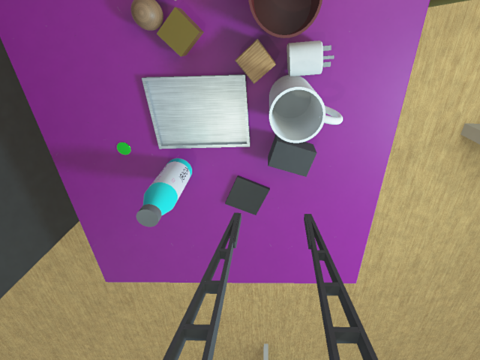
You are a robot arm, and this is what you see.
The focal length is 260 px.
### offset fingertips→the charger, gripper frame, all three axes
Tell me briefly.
45 millimeters right, 64 millimeters up and 278 millimeters forward, gripper frame.

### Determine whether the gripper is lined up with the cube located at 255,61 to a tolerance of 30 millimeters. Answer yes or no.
no

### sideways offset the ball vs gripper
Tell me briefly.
Roughly 165 millimeters left for the ball.

